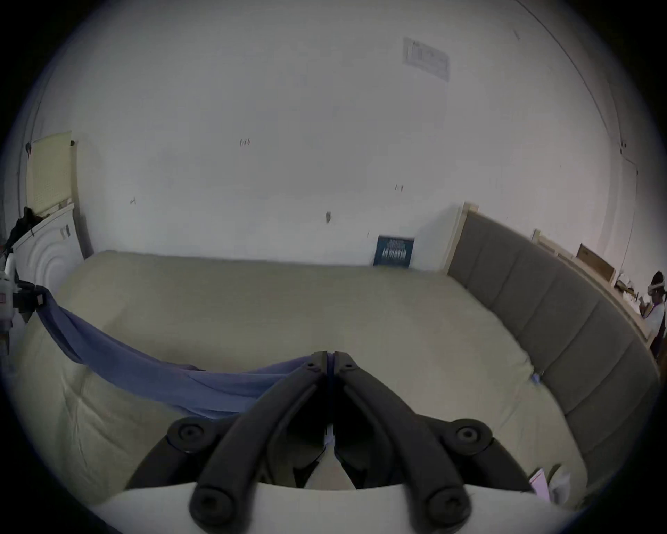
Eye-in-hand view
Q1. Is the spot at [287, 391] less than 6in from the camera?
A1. Yes.

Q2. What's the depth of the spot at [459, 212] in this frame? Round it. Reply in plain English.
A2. The spot at [459, 212] has a depth from the camera of 30in.

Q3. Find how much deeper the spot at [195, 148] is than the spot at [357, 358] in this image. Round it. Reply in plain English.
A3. Along the optical axis, the spot at [195, 148] is offset behind the spot at [357, 358] by 5in.

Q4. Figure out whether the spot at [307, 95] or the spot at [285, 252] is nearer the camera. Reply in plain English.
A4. Of the spot at [285, 252] and the spot at [307, 95], the lower depth value goes to the spot at [307, 95].

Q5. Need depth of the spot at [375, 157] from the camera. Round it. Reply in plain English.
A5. In camera coordinates, the spot at [375, 157] has a depth of 25in.

